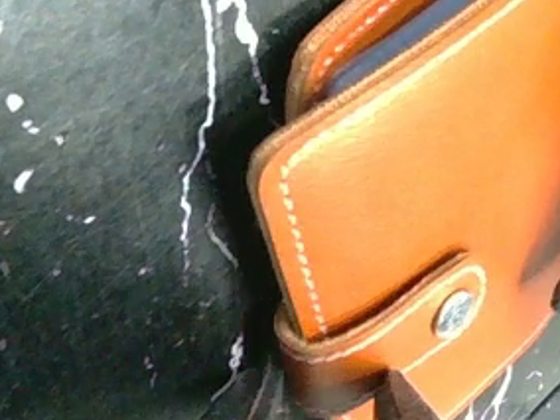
From where this photo was taken, how far away is pixel [409, 71]?
(A) 169 mm
(B) 251 mm
(C) 77 mm
(D) 114 mm
Answer:
(D)
Which is nearer to the camera, would you say: pixel [286, 403] or pixel [158, 391]?
(A) pixel [158, 391]
(B) pixel [286, 403]
Answer:
(A)
What's the camera depth reading for pixel [310, 117]?
(A) 162 mm
(B) 110 mm
(C) 51 mm
(D) 75 mm
Answer:
(B)
Given 79 mm, is pixel [162, 409] nearer the camera than that?
(A) No
(B) Yes
Answer:
(A)
So which is further, pixel [348, 30] or pixel [28, 66]?
(A) pixel [348, 30]
(B) pixel [28, 66]
Answer:
(A)
